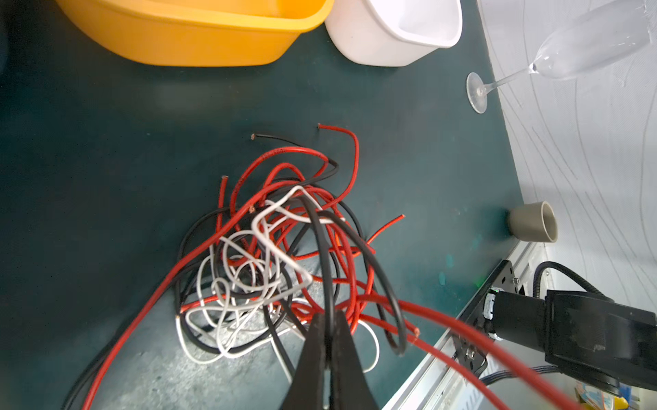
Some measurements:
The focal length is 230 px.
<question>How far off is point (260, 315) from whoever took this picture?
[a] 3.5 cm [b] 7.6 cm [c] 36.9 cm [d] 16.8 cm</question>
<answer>d</answer>
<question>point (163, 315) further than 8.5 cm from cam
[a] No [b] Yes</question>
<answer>b</answer>
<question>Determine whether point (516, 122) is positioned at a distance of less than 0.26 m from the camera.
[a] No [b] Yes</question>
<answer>a</answer>
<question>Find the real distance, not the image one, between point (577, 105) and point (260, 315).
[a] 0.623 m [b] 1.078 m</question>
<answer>a</answer>
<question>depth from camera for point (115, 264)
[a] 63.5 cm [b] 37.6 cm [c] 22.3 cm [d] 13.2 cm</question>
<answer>d</answer>
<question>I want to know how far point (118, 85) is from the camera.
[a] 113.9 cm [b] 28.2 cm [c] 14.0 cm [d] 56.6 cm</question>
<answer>c</answer>
